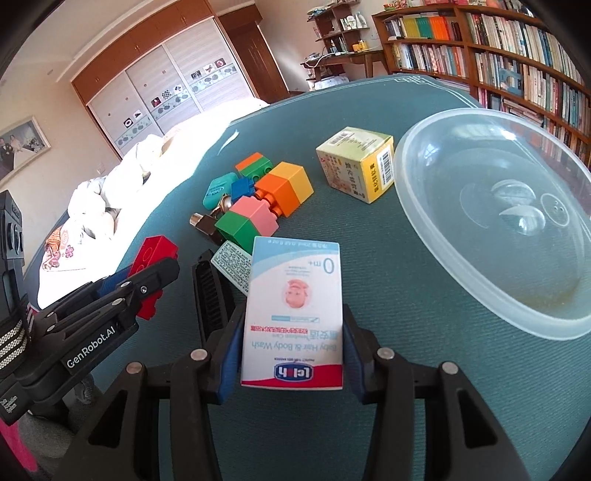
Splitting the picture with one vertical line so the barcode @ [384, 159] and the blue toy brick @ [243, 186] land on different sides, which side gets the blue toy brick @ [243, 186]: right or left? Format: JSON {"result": "left"}
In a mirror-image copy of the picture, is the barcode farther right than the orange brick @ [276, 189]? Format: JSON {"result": "no"}
